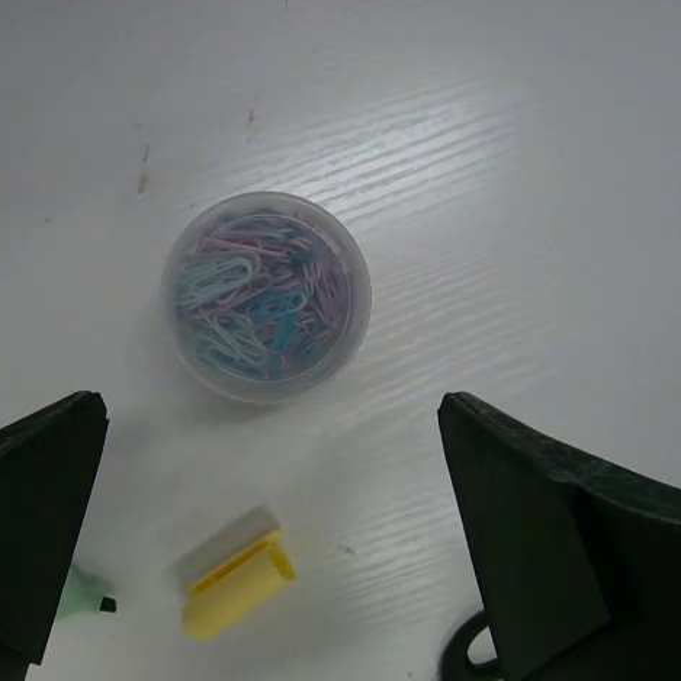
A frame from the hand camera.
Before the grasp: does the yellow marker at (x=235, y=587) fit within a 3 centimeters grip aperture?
yes
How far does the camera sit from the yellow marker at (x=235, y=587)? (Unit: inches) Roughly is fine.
7 inches
